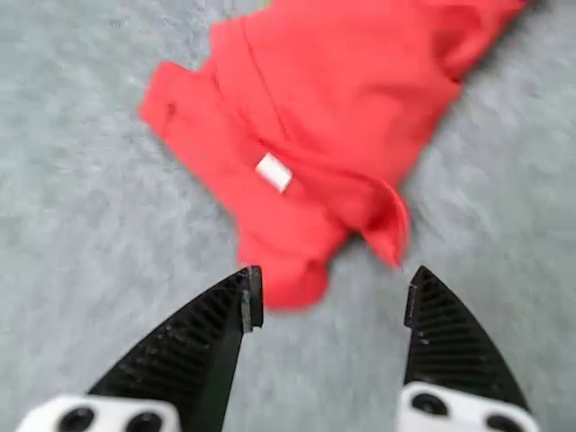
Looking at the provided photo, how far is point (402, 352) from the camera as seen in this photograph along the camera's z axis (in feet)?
0.637

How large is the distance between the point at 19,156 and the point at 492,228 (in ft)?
0.778

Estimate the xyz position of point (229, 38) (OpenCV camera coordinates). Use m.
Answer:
(-0.021, -0.077, 0.182)

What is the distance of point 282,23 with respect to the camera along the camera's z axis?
17.5 centimetres

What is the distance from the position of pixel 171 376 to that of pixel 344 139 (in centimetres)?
12.0

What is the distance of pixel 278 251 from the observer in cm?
18.2

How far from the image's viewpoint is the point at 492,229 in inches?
7.55

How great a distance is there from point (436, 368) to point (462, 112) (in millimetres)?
144

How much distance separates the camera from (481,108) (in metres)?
0.193

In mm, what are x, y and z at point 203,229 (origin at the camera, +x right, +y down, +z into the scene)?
(-37, 9, 204)

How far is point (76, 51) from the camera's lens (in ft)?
0.685

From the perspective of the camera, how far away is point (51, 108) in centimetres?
21.0

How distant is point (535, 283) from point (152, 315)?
184 mm

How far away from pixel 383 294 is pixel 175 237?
10.6 centimetres

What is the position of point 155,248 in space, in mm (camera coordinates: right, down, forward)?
(-62, 19, 206)

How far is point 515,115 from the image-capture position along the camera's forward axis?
0.627 feet

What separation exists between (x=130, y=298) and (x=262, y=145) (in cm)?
10.3

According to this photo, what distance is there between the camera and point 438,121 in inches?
7.56
